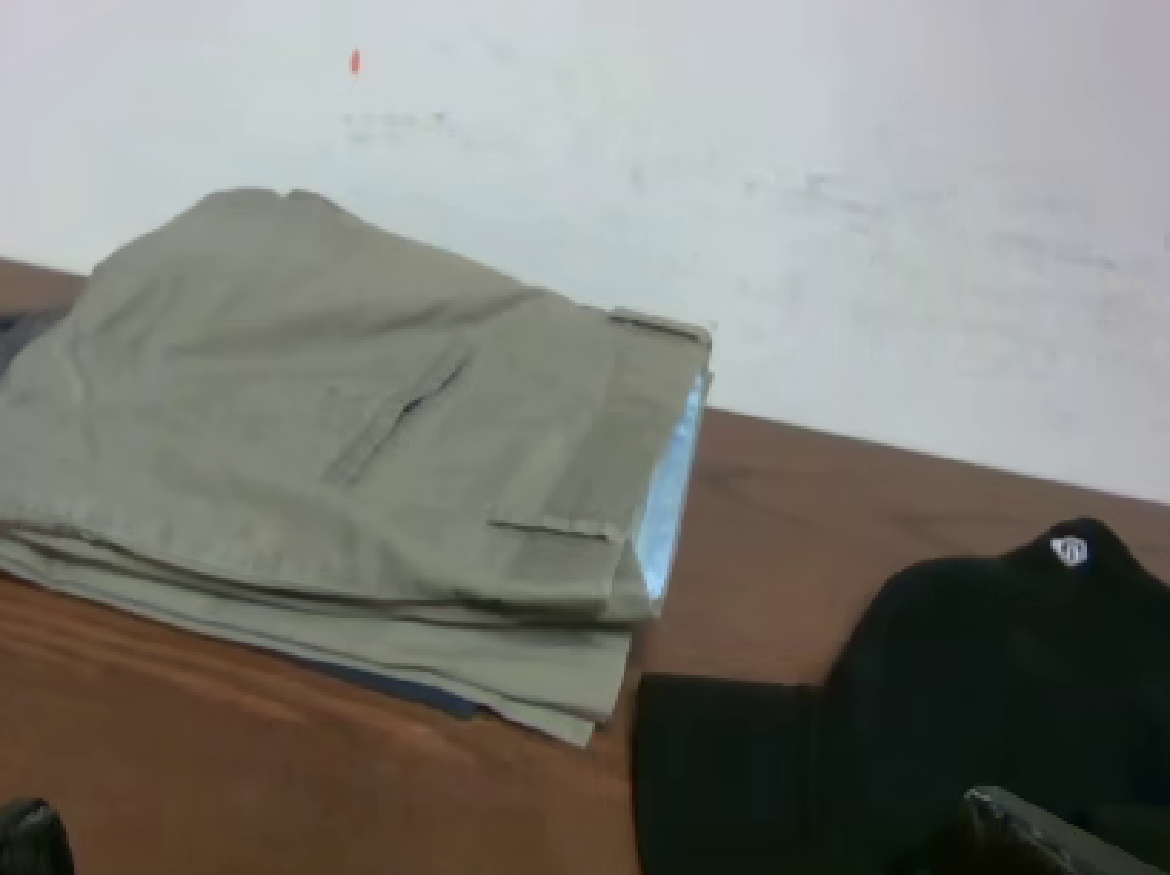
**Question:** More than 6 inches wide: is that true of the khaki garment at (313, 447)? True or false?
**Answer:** True.

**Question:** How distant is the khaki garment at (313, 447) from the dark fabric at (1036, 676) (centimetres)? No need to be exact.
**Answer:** About 32 centimetres, straight-line.

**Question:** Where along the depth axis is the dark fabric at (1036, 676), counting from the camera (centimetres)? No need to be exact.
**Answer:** Looks like 40 centimetres.

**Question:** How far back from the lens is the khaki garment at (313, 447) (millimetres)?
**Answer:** Its depth is about 369 millimetres.

